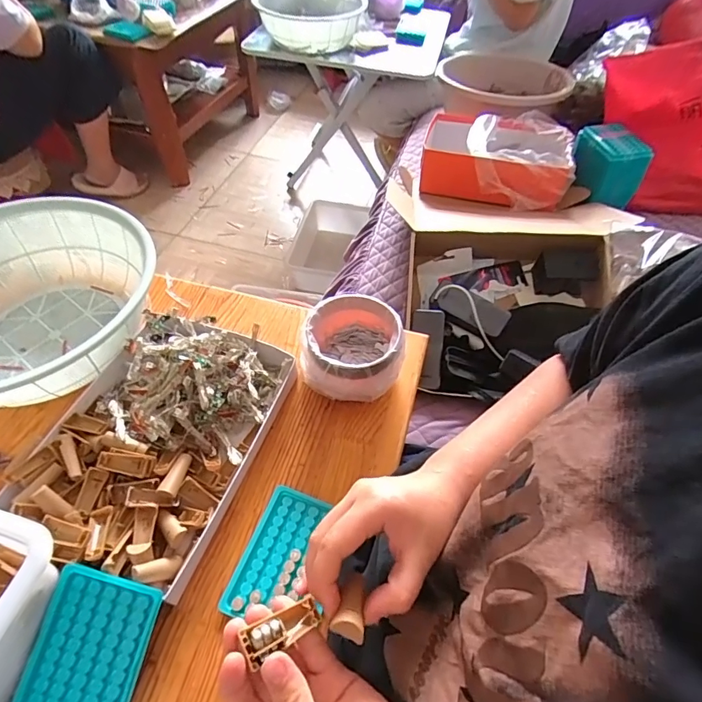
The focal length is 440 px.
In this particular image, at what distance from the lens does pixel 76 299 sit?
0.658 metres

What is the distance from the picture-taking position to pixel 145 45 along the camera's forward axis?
1363mm

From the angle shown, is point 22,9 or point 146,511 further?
point 22,9

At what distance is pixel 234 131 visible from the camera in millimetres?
2048

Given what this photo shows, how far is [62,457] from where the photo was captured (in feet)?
1.520

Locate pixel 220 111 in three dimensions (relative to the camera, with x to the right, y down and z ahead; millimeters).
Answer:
(-600, -1102, 2018)

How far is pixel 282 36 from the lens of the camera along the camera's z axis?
1.253 metres

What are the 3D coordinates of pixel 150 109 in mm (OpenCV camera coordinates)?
(-698, -838, 1520)

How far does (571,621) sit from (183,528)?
0.365m

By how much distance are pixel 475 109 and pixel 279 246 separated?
785 mm

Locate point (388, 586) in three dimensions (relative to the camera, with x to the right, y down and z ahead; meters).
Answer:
(0.024, 0.152, 0.283)

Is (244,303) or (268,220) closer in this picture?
(244,303)

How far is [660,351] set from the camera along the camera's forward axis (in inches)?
9.16

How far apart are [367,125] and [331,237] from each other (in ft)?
1.337

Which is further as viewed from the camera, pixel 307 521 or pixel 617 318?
pixel 307 521

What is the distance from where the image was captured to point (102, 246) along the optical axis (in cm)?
66.6

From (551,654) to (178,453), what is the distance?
1.336 feet

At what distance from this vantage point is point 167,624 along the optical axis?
1.361ft

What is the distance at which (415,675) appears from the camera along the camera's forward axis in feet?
0.928

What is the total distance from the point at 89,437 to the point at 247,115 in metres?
2.087

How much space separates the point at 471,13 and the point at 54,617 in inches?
73.43

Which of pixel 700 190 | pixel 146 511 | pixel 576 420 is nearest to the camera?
pixel 576 420

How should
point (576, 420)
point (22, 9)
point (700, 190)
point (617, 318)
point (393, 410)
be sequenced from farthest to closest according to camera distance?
point (22, 9)
point (700, 190)
point (393, 410)
point (617, 318)
point (576, 420)
